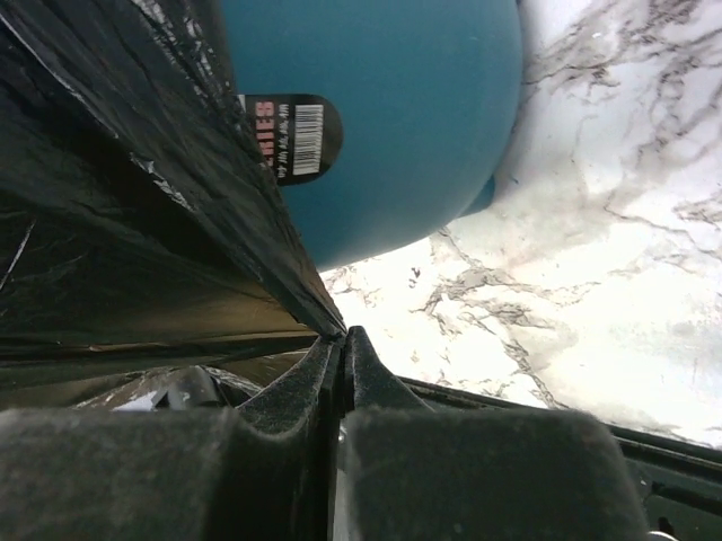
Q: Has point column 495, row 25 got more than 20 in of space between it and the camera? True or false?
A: False
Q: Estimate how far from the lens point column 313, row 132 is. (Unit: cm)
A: 14.8 cm
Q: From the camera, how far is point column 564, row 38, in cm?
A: 22.6 cm
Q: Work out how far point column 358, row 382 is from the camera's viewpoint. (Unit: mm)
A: 92 mm
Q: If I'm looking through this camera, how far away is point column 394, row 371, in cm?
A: 40.3 cm
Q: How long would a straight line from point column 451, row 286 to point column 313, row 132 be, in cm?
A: 20.2 cm
